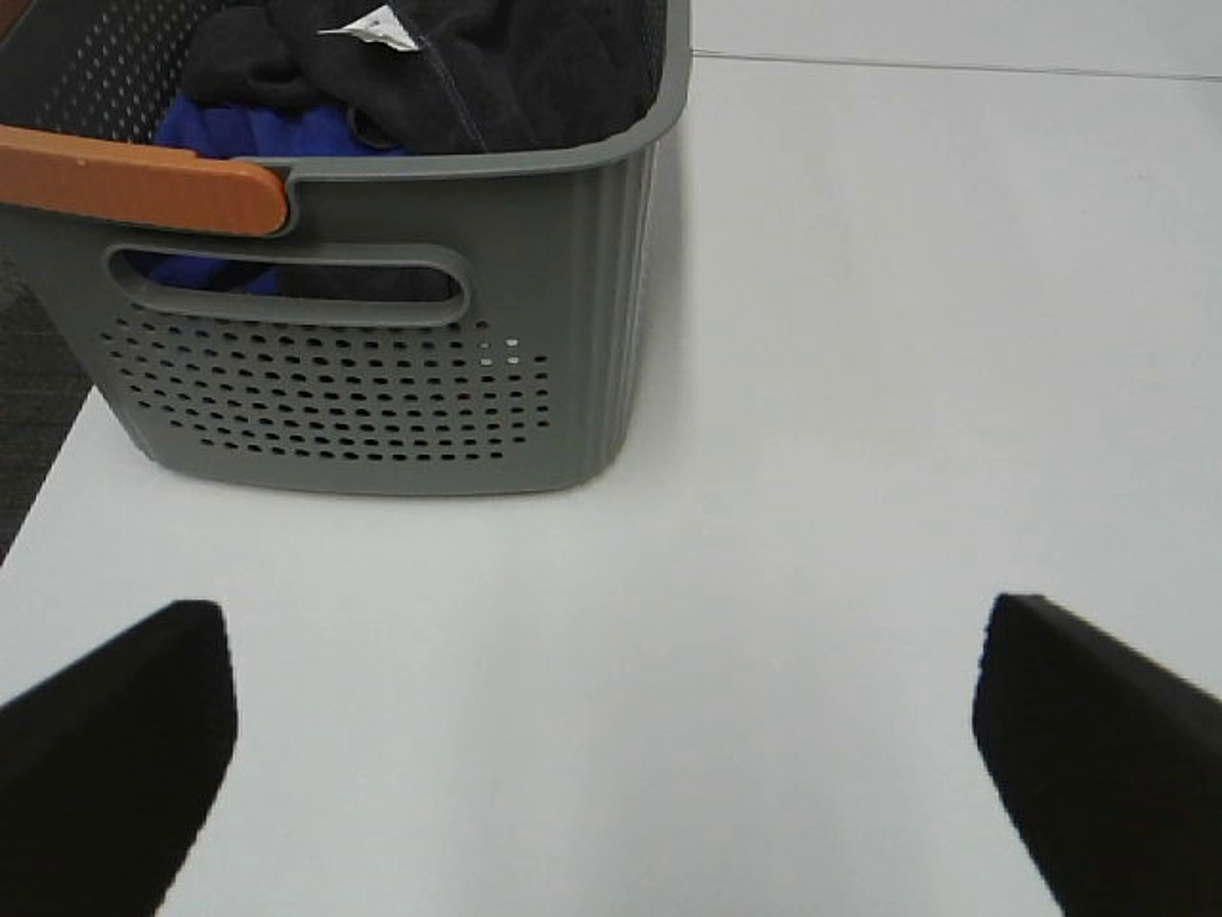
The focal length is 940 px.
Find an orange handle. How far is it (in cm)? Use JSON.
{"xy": [136, 188], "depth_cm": 28.0}
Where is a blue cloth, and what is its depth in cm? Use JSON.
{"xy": [258, 138], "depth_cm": 43.7}
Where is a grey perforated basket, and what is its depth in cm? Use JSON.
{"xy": [411, 383], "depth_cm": 36.1}
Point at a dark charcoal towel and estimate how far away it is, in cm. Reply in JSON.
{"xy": [501, 67], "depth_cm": 47.4}
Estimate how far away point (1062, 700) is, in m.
0.103
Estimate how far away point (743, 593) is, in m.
0.401
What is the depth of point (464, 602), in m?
0.396
